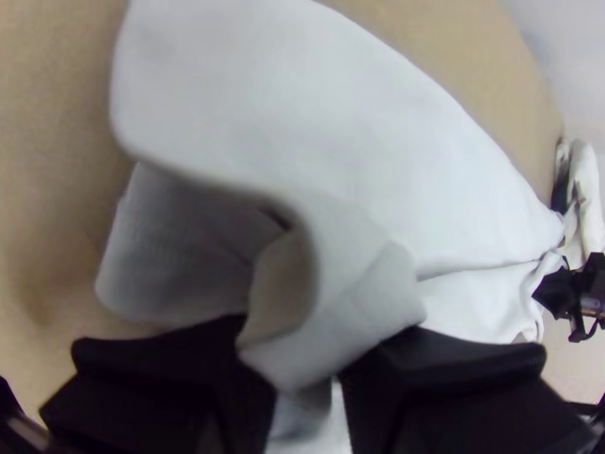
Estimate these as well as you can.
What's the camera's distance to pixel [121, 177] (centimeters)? approx. 6.9 cm
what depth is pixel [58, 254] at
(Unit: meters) approx. 0.062 m
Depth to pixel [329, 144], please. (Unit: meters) approx. 0.102 m
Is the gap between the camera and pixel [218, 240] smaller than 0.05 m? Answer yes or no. no
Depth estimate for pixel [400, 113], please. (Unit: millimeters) approx. 119 mm
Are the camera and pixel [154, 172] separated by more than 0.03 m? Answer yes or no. yes
